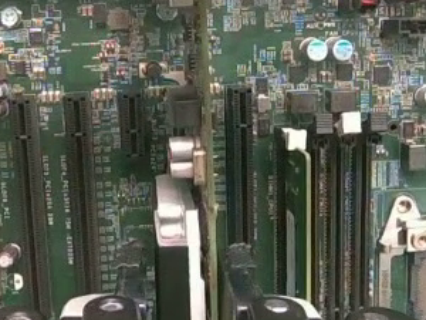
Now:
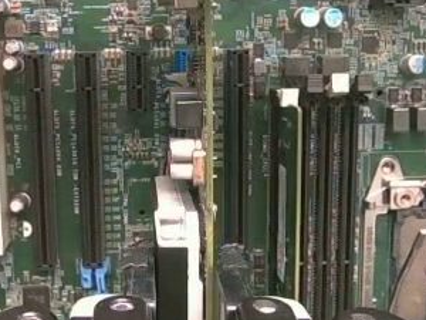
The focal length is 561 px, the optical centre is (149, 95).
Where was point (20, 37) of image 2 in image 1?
[4, 80]
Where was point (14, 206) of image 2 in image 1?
[3, 261]
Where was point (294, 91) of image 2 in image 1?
[301, 133]
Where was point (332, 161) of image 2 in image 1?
[344, 201]
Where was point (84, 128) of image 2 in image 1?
[76, 174]
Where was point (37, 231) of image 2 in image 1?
[29, 283]
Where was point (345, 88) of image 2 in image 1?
[357, 128]
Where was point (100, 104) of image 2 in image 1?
[92, 148]
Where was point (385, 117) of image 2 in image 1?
[400, 153]
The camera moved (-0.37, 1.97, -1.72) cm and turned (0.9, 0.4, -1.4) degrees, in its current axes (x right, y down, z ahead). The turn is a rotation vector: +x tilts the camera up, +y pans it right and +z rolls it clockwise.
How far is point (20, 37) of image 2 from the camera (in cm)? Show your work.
In image 1: (4, 80)
Lens distortion: small
Corrected for the turn = (4, 80) rotated by (-0.9, -0.4, 1.4) degrees = (0, 85)
Parallax in y = 85 - 37 = 48 px
Pixels from centre = 85 - 95 = -10 px
Depth = (focal length * move down - pixels from centre * move ahead) / parallax = (561 * 1.97 - (-10) * (-1.72)) / 48 = (1105.17 - 17.2) / 48 = 1087.97 / 48 = 22.7 cm
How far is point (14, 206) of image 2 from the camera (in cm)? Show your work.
In image 1: (3, 261)
Lens distortion: small
Corrected for the turn = (3, 261) rotated by (-0.9, -0.4, 1.4) degrees = (-6, 267)
Parallax in y = 267 - 206 = 61 px
Pixels from centre = 267 - 95 = 172 px
Depth = (focal length * move down - pixels from centre * move ahead) / parallax = (561 * 1.97 - 172 * (-1.72)) / 61 = (1105.17 - (-295.84)) / 61 = 1401.01 / 61 = 23.0 cm
